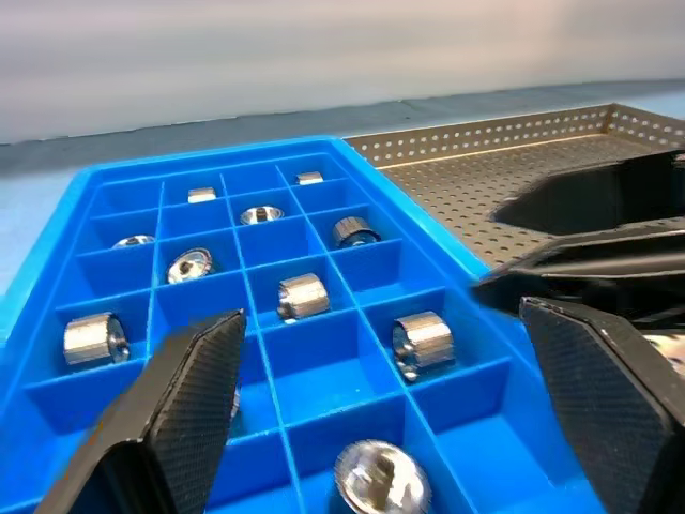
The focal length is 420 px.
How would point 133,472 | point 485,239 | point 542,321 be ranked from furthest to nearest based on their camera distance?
point 485,239 → point 542,321 → point 133,472

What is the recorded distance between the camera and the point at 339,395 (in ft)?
0.686

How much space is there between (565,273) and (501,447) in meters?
0.108

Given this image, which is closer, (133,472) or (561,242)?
(133,472)

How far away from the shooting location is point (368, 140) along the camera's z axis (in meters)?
0.473

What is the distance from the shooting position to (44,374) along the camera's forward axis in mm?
192

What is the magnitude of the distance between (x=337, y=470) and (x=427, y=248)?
129 millimetres

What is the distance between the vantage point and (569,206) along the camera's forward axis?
0.603ft

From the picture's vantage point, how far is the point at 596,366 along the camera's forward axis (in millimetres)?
75

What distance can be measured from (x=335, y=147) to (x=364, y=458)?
283mm

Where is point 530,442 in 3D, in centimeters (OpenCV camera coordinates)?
(7.9, 7.7, 17.8)

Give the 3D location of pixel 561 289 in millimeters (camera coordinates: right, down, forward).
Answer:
(57, 8, 111)

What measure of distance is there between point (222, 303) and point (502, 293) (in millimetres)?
171

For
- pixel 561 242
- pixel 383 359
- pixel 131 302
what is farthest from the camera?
pixel 131 302

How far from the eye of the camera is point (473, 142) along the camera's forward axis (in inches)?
19.76

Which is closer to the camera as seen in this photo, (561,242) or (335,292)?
(561,242)

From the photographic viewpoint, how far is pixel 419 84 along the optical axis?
722 millimetres

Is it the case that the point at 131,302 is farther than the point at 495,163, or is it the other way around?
the point at 495,163

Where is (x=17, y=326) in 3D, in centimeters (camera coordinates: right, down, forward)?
(-14.3, 2.9, 18.5)

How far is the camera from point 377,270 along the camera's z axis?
273 mm

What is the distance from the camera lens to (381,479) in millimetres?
150

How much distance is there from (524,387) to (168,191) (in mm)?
286

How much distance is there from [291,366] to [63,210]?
0.187m
